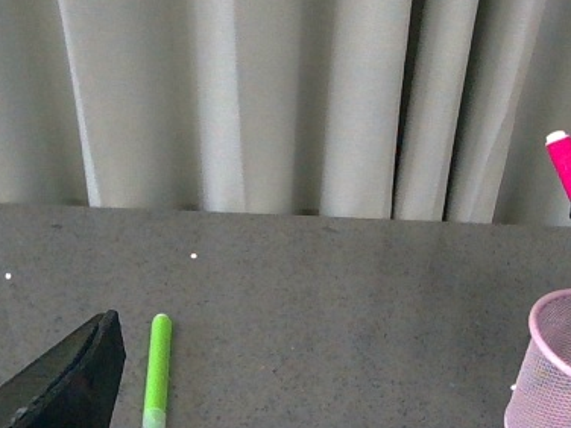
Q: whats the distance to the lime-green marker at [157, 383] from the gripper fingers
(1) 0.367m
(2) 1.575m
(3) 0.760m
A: (1) 0.367m
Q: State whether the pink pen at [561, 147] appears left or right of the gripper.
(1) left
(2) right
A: (2) right
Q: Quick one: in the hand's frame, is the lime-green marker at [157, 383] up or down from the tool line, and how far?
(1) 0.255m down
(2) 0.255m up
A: (1) 0.255m down
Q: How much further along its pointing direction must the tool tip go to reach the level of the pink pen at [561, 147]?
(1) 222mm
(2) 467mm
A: (1) 222mm
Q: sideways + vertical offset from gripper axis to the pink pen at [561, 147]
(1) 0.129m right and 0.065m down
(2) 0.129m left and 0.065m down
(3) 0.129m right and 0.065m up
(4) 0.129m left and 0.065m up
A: (1) 0.129m right and 0.065m down
